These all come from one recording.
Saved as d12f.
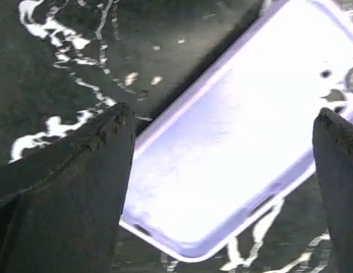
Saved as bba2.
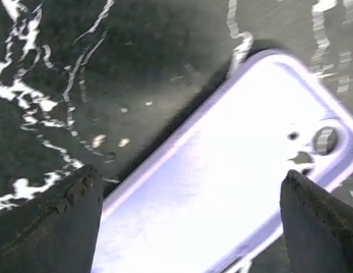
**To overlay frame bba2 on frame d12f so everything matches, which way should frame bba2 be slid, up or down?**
up

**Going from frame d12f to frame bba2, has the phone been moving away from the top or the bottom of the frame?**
the top

